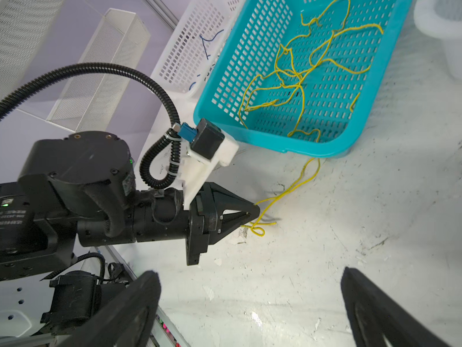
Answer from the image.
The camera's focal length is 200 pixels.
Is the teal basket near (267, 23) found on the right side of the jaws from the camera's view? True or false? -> true
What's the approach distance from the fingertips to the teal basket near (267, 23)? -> Close to 39.4 cm.
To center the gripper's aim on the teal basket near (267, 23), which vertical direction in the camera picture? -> Looks like up.
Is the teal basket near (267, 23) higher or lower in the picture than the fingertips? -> In the picture, the teal basket near (267, 23) appears higher than the fingertips.
